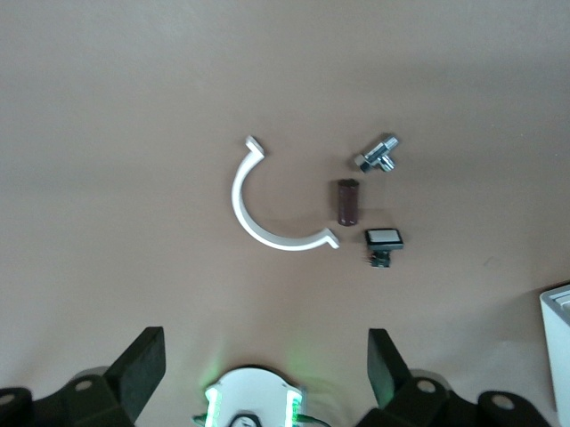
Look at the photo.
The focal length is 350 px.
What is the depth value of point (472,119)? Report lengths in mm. Point (472,119) sits about 442 mm away.
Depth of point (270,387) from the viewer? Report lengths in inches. That's 25.5 in.
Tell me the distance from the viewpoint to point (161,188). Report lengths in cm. 49.7 cm or so.
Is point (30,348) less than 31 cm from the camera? no
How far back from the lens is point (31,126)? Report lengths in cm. Roughly 46.1 cm from the viewpoint.
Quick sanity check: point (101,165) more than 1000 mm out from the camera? no
